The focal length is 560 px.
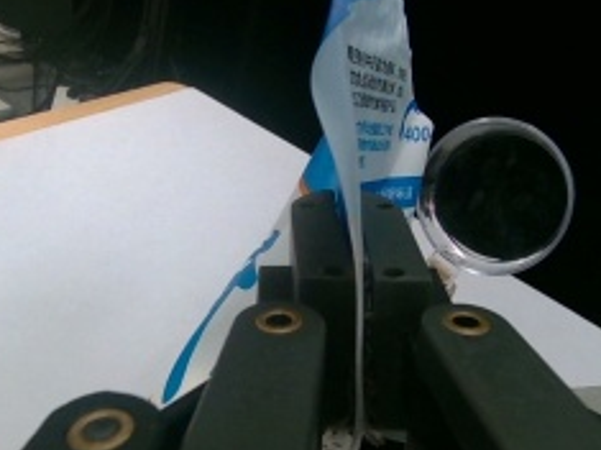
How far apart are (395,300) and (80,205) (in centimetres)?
36.5

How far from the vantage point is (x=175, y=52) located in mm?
1562

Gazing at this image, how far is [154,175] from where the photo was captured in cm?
46.2

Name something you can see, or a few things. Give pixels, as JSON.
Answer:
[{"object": "bag", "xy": [364, 98]}]

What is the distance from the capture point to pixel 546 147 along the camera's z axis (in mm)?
269

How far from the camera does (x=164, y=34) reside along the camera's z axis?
1.541m

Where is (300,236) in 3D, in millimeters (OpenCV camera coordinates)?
(0, 2, 100)

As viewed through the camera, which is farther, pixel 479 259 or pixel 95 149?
pixel 95 149

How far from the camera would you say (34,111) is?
5.488 ft

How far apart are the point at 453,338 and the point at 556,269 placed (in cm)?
116.7

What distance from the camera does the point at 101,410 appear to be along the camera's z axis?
63mm

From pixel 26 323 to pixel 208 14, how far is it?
1.295m

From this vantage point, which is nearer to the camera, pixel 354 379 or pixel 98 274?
pixel 354 379

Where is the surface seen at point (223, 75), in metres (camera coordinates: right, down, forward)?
(-0.205, -0.400, 1.502)

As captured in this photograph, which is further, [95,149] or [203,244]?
[95,149]

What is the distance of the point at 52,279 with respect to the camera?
344mm

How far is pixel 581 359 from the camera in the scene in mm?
444
